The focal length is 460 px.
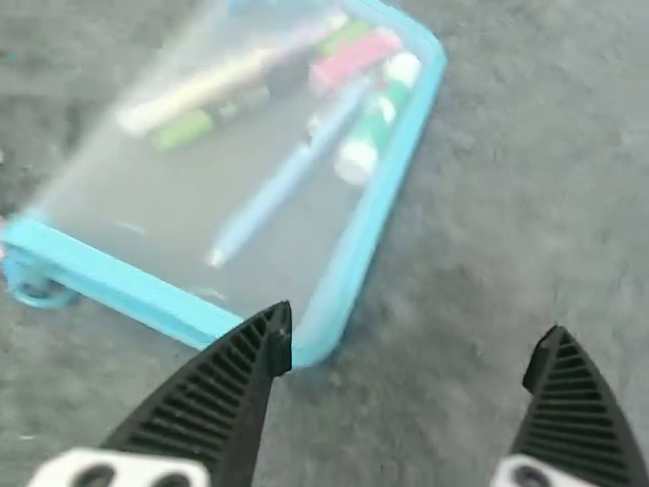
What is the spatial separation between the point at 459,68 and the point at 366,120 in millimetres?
81

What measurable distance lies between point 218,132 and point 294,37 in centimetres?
8.0

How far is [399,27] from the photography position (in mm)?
284

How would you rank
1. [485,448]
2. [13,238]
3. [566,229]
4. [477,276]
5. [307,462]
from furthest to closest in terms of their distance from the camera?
1. [566,229]
2. [477,276]
3. [485,448]
4. [307,462]
5. [13,238]

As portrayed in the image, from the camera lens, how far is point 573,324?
238 millimetres

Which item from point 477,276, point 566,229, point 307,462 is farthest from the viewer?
point 566,229

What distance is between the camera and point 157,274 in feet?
0.633

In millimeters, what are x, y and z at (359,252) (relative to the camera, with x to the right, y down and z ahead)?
(11, 4, 206)

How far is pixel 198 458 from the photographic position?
80 millimetres

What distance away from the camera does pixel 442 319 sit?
219mm

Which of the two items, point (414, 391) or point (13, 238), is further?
point (414, 391)

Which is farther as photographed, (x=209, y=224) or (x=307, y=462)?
(x=209, y=224)

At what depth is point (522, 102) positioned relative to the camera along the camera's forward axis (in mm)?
288

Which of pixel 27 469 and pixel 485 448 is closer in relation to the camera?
pixel 27 469

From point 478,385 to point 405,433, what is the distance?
43 mm

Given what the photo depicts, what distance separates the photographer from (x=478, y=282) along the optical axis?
231 mm

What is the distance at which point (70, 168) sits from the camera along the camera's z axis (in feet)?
0.654

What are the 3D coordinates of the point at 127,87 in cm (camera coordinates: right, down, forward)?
(-10.0, -7.5, 22.1)

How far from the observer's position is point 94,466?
0.071 metres

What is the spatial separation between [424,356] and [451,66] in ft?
0.595

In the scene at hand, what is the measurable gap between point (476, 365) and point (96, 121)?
20.9 centimetres

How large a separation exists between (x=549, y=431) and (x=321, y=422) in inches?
4.68

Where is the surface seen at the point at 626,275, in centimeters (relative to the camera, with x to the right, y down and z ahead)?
(16.4, 1.8, 25.9)
